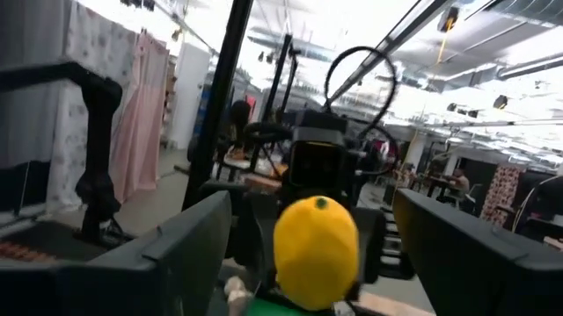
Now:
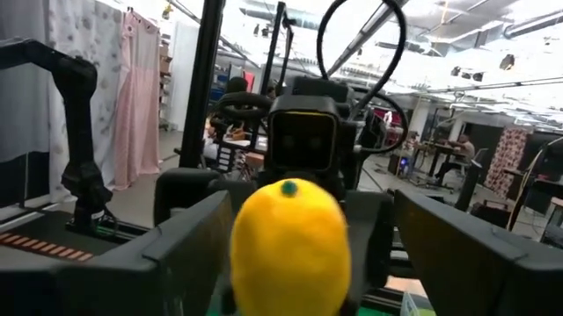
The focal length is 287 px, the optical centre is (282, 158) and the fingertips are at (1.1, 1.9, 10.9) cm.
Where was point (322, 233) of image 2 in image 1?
[343, 235]
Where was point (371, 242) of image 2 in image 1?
[369, 247]
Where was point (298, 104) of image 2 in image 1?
[315, 136]
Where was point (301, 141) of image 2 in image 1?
[315, 165]
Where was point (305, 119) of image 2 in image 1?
[320, 148]
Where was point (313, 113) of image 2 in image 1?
[327, 144]
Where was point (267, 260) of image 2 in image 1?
[304, 251]
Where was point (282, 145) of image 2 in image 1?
[301, 167]
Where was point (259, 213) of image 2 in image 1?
[298, 219]
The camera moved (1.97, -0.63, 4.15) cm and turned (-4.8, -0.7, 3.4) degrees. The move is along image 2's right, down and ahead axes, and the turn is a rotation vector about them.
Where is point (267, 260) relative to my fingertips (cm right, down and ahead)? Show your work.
In image 1: (304, 251)
Lens distortion: small
With the camera's turn undone = (304, 251) rotated by (4.8, 0.7, -3.4) degrees = (312, 224)
Parallax in x = 312 - 267 = 45 px
Pixels from centre = 312 - 282 = 30 px
Depth = (focal length * move right - pixels from centre * move ahead) / parallax = (287 * 1.97 - 30 * 4.15) / 45 = (565.39 - 124.5) / 45 = 440.89 / 45 = 9.8 cm
Right of the camera = (x - centre x) * depth / focal length = (267 - 282) * 9.8 / 287 = -0.5 cm
Down from the camera = (y - centre y) * depth / focal length = (260 - 158) * 9.8 / 287 = 3.5 cm
From the fingertips = (right, down, depth) - fingertips = (-0.5, 3.5, 9.8) - (1.1, 1.9, 10.9) = (-1.6, 1.6, -1.1) cm
Would the fingertips close on that exact spot? maybe
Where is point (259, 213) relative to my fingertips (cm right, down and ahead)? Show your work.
In image 1: (298, 219)
Lens distortion: small
With the camera's turn undone = (298, 219) rotated by (4.8, 0.7, -3.4) degrees = (304, 193)
Parallax in x = 304 - 259 = 45 px
Pixels from centre = 304 - 282 = 22 px
Depth = (focal length * move right - pixels from centre * move ahead) / parallax = (287 * 1.97 - 22 * 4.15) / 45 = (565.39 - 91.3) / 45 = 474.09 / 45 = 10.5 cm
Right of the camera = (x - centre x) * depth / focal length = (259 - 282) * 10.5 / 287 = -0.8 cm
Down from the camera = (y - centre y) * depth / focal length = (213 - 158) * 10.5 / 287 = 2.0 cm
From the fingertips = (right, down, depth) - fingertips = (-0.8, 2.0, 10.5) - (1.1, 1.9, 10.9) = (-1.9, 0.1, -0.4) cm
Would the fingertips close on that exact spot? yes
